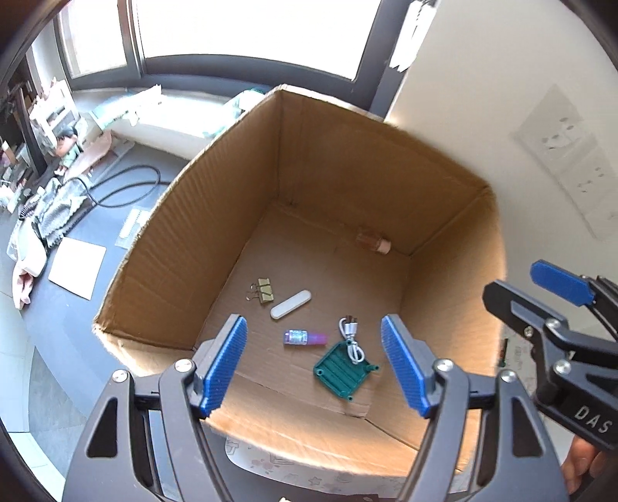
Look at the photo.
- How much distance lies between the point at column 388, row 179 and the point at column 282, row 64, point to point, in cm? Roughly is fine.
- about 30 centimeters
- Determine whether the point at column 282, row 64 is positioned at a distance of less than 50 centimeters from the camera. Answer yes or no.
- yes
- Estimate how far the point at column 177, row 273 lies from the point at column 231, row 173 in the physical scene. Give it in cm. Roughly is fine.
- about 11 centimeters
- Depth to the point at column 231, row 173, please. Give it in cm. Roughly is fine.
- about 22 centimeters
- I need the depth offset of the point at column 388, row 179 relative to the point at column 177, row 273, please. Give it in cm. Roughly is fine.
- about 8 centimeters
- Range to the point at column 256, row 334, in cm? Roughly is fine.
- about 30 centimeters
